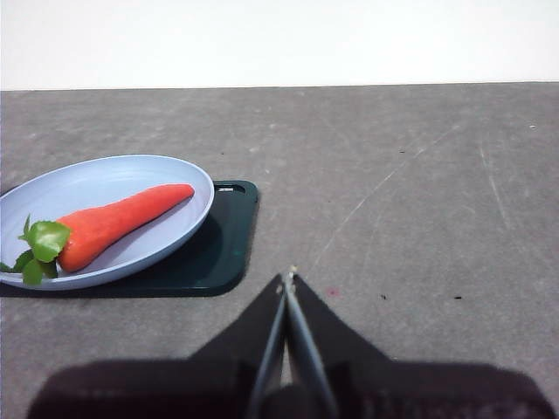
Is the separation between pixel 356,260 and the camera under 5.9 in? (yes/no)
No.
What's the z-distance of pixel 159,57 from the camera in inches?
About 28.5 in.
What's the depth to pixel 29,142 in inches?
About 21.5 in.
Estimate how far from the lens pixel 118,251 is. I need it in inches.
About 12.7 in.
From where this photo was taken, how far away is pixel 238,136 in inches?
About 21.4 in.
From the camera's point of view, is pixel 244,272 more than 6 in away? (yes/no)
Yes.
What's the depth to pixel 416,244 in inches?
About 13.2 in.
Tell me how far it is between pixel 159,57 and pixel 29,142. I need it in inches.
About 11.2 in.
